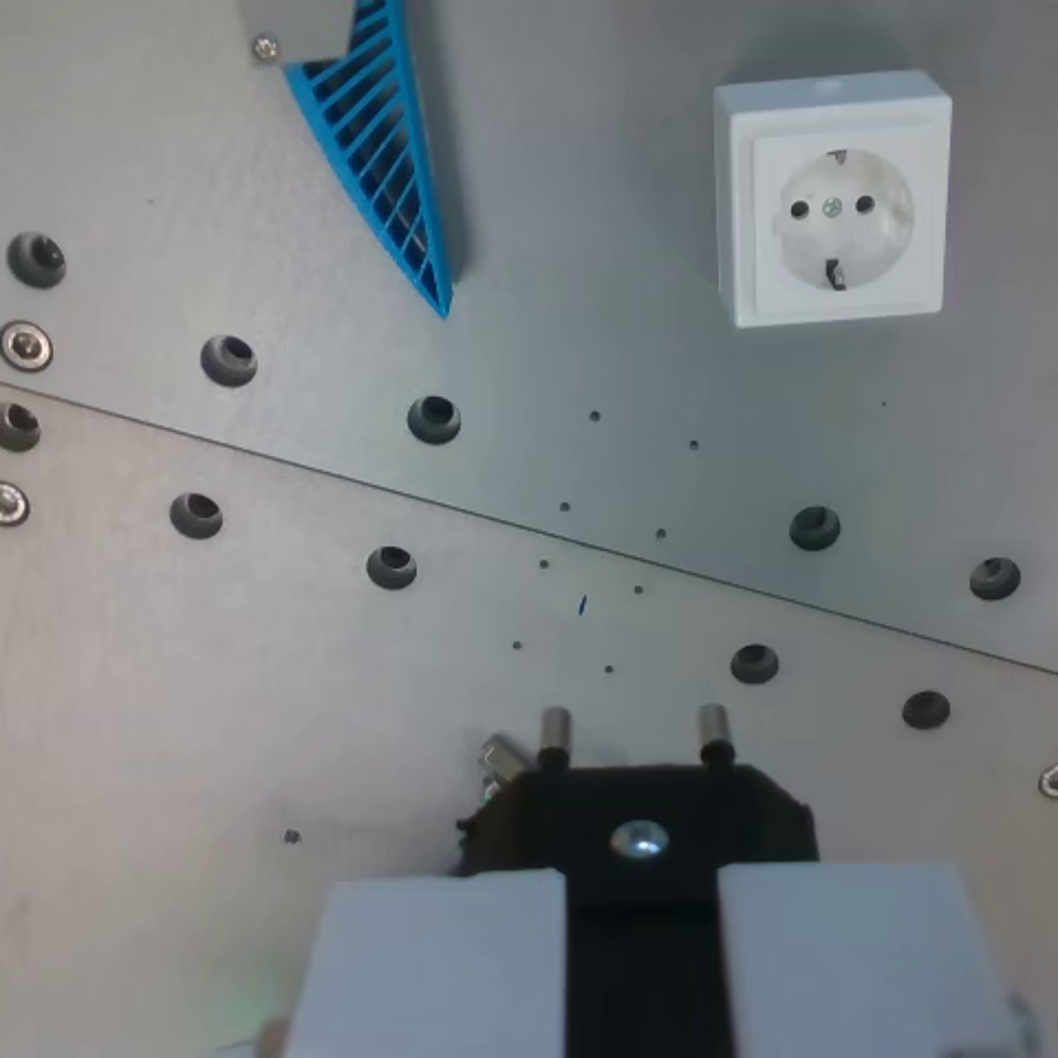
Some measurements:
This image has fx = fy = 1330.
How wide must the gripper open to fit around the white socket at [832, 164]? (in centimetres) 6 cm
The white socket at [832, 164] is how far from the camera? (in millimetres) 383 mm
